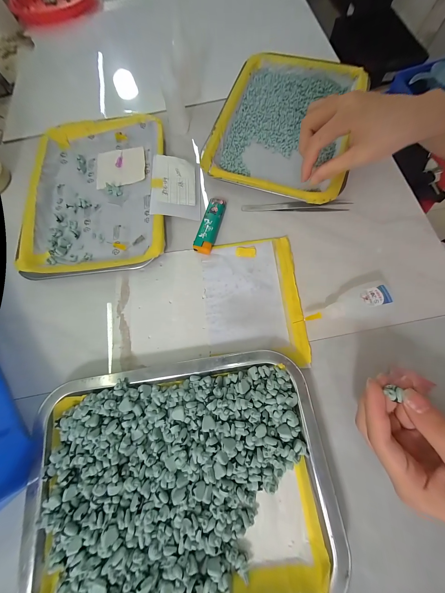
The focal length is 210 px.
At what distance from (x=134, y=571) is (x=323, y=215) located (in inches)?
15.49

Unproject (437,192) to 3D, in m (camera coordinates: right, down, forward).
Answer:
(0.622, -0.303, 0.597)

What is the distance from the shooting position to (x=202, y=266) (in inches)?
9.93

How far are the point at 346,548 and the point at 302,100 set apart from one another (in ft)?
1.71

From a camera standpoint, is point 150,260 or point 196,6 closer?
point 150,260

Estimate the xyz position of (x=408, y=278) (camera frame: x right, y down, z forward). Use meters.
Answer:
(0.214, -0.021, 0.238)

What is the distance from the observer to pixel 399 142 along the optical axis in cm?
20.8

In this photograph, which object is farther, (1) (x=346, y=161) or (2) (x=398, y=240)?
(2) (x=398, y=240)

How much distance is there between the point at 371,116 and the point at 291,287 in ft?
0.59

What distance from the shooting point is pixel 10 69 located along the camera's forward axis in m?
0.43

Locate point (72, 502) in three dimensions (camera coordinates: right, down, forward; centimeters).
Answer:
(-13.3, 18.3, 18.2)

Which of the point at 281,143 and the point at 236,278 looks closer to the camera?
the point at 236,278

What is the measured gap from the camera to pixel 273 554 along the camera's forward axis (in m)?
0.17

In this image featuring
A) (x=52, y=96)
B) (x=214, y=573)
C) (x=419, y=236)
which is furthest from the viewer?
(x=52, y=96)

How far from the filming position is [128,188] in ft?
0.97

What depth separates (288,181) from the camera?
0.29 m

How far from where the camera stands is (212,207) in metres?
0.27

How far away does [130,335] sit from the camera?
0.24m

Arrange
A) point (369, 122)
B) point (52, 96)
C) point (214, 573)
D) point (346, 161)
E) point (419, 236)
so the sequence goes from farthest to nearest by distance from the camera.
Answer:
point (52, 96), point (419, 236), point (346, 161), point (369, 122), point (214, 573)

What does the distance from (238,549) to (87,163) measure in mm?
493

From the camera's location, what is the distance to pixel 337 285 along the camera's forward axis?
0.784ft

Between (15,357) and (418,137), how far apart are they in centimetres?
49.5

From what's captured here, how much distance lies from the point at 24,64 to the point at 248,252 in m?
0.64
